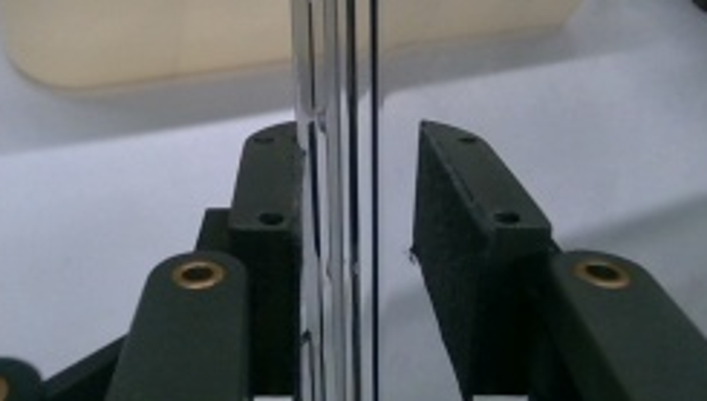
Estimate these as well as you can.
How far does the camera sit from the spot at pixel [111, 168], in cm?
Somewhere near 20.0 cm.
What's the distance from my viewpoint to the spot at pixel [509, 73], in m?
Its depth is about 0.294 m.
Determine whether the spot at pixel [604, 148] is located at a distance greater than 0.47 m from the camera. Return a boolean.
False
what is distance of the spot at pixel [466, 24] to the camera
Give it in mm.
Depth: 288 mm.
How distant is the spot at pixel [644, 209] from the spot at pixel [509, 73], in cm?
Looks like 8.2 cm.
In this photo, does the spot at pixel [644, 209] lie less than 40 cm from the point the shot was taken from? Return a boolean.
True
